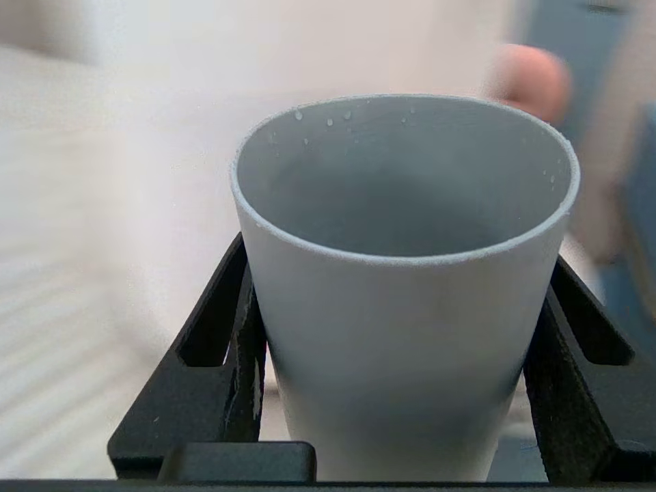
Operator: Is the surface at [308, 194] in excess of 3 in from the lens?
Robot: Yep.
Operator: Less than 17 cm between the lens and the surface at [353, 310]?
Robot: Yep.
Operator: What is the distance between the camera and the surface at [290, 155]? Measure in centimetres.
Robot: That's 10.9 cm.
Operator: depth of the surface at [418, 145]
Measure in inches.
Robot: About 4.6 in.
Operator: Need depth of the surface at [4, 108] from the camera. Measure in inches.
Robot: It's roughly 23.4 in from the lens.
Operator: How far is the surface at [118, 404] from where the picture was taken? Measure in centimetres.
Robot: It's roughly 24.8 cm from the lens.
